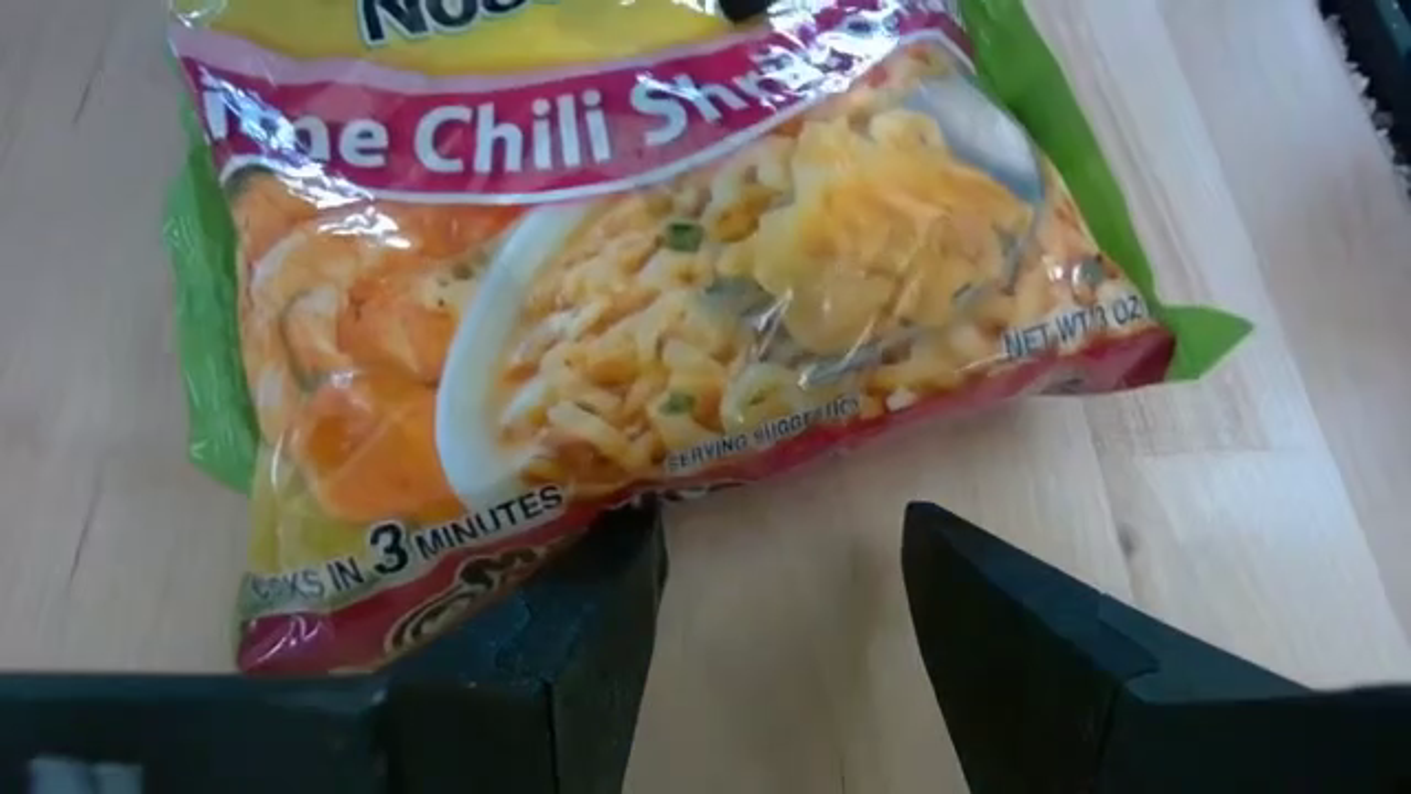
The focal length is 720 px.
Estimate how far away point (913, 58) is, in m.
0.100
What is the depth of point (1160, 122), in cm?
15.0
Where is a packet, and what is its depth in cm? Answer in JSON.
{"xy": [609, 250], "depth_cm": 9.0}
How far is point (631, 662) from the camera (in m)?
0.086
